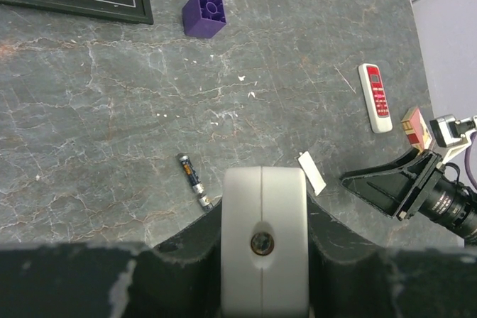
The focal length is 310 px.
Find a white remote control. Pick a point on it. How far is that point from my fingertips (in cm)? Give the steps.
Where the fingertips would meet: pixel (267, 187), depth ≈ 14.9 cm
White remote control: pixel (372, 84), depth ≈ 57.4 cm
Ahead = object depth - fingertip depth = 57.4 - 14.9 = 42.5 cm
Right of the fingertips ≈ 19.0 cm
Down from the fingertips ≈ -13.9 cm
Total distance = √(ahead² + right² + down²) = √(42.5² + 19.0² + (-13.9)²) = 48.6 cm
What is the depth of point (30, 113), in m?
0.244
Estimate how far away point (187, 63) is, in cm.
34.5
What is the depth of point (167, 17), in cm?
33.9
